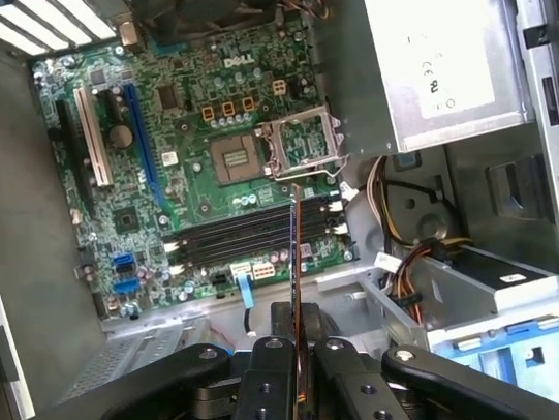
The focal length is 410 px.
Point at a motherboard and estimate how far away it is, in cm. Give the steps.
Position in the image: (184, 143)
Endpoints: (65, 193), (337, 132)
Size in the image = √((337 - 65)² + (193 - 132)²) = 279 px
Physical size ≈ 24.8 cm
Depth = focal length · physical size / size in the image = 410 · 24.8 / 279 = 36.4 cm
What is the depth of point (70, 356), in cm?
31.9
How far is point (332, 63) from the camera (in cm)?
33.0
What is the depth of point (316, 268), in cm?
38.0
